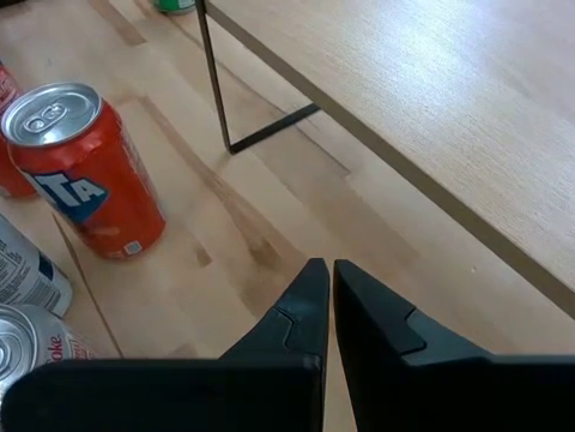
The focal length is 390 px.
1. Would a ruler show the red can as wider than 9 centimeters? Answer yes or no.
No
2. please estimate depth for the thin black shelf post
29.7 centimeters
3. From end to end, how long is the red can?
12.7 centimeters
